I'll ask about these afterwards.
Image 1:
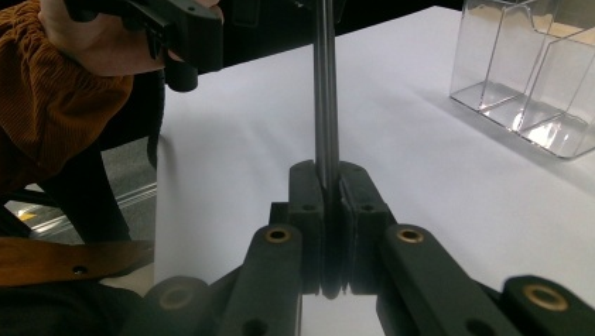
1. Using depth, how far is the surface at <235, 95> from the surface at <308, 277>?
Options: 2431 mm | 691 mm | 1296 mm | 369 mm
369 mm
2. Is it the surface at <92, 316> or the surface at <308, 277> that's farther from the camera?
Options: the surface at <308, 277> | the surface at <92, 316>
the surface at <92, 316>
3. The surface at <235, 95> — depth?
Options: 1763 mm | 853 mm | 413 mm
413 mm
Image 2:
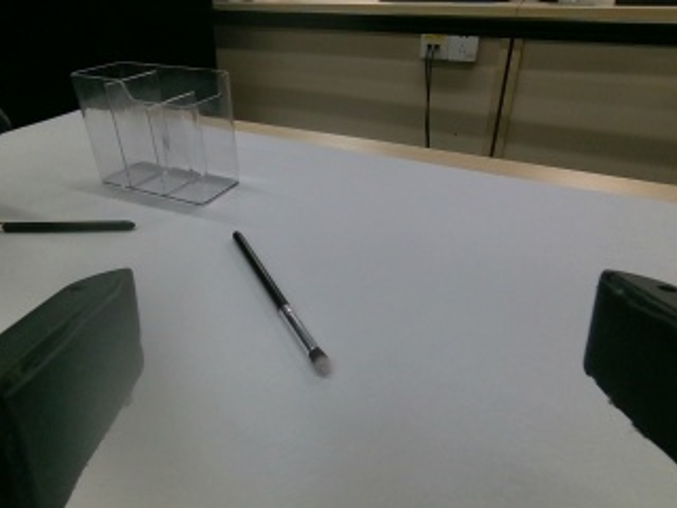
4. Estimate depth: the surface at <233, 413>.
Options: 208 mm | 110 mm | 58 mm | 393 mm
208 mm
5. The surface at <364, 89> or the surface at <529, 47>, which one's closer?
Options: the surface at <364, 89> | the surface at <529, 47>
the surface at <529, 47>
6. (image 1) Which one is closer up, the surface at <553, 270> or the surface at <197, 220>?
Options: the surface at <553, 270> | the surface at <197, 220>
the surface at <553, 270>
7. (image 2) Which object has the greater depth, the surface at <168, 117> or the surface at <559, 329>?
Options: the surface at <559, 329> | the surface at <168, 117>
the surface at <168, 117>
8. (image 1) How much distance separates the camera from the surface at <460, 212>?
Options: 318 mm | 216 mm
216 mm
